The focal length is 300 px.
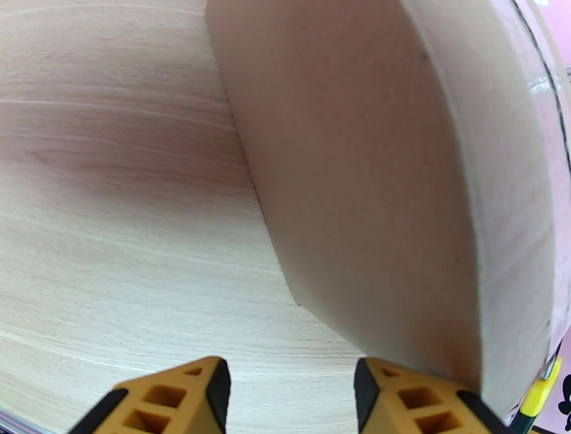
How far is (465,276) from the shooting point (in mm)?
50

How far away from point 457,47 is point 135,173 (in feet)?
0.599

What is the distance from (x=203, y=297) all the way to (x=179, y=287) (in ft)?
0.057

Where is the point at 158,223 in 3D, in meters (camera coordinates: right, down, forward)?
(-0.083, 0.000, 0.177)

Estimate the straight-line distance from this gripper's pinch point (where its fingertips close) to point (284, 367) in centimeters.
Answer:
13.5

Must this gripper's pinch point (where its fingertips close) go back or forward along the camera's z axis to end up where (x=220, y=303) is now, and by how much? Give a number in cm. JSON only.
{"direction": "forward", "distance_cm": 10.2}

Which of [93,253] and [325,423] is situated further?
[325,423]

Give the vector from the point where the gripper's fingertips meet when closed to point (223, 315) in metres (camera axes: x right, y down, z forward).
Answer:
(-0.048, 0.014, 0.103)

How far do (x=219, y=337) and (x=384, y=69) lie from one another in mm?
191

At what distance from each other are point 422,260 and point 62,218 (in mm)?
201

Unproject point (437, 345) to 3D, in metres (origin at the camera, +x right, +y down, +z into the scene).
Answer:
(0.038, 0.031, 0.065)

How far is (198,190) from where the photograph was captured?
18.5 cm

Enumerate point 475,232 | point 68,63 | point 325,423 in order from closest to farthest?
1. point 475,232
2. point 68,63
3. point 325,423

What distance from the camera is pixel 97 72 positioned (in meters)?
0.153

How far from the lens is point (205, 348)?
7.45 inches

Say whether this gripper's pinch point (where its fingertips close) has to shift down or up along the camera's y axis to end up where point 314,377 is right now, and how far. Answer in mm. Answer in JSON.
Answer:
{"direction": "down", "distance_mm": 77}

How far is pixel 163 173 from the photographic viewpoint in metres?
0.176

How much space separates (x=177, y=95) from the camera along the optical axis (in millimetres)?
176

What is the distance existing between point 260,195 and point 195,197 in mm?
42

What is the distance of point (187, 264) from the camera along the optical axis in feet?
0.603

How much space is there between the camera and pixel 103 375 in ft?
0.533

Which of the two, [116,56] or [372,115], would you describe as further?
[116,56]

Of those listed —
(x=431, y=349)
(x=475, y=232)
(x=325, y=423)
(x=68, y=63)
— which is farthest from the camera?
(x=325, y=423)

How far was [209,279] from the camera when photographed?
18.9cm

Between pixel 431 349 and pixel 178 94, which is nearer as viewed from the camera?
pixel 431 349

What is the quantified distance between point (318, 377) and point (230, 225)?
5.55 inches

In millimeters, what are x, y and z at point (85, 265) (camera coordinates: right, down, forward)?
(-134, 28, 159)
